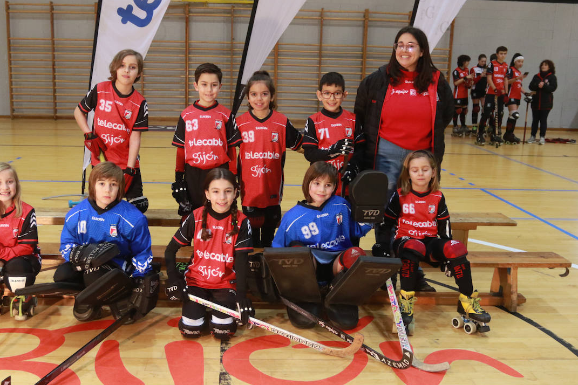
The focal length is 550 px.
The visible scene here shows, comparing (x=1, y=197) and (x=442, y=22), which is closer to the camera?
(x=1, y=197)

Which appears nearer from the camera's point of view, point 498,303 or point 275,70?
point 498,303

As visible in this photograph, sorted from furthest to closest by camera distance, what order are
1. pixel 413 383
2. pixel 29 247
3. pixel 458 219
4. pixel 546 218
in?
pixel 546 218 → pixel 458 219 → pixel 29 247 → pixel 413 383

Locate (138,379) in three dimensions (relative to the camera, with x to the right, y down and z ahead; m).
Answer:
(-0.66, 0.82, 2.36)

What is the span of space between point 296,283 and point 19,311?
58.4 inches

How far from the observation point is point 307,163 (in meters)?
8.14

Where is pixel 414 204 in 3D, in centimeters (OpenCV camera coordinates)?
(71, 7, 314)

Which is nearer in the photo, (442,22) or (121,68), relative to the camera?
(121,68)

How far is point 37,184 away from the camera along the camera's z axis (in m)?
5.96

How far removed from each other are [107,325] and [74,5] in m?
10.7

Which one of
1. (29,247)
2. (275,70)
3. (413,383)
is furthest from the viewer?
(275,70)

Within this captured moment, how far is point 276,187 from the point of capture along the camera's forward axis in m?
3.47

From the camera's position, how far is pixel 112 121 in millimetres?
3475

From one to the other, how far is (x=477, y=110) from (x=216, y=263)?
10.1 metres

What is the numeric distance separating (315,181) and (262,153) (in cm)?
55

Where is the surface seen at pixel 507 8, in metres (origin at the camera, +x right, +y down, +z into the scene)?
(4.79, -4.04, 12.47)

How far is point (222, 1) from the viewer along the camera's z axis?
38.2 ft

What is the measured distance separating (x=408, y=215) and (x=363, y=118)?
0.66 metres

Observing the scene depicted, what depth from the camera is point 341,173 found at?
3445 mm

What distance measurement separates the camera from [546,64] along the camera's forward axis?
10.4 m

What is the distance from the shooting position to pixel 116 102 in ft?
11.4

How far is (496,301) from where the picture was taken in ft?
11.0

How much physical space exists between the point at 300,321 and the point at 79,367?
3.69 ft
